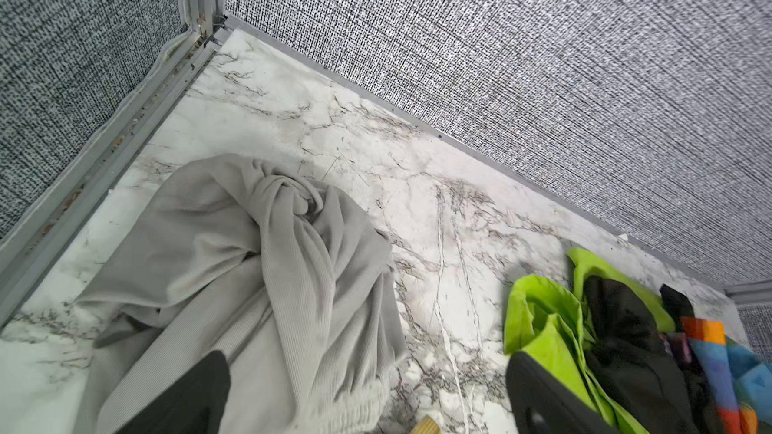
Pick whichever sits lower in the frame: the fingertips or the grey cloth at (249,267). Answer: The fingertips.
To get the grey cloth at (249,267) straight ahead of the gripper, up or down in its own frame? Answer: Down.
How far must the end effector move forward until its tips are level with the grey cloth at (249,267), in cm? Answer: 11.1 cm.
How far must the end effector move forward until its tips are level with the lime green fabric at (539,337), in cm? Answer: 16.9 cm.
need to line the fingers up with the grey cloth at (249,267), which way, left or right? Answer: Left.
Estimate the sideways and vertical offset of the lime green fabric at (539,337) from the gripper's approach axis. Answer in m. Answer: 0.201 m right, then 0.194 m down.
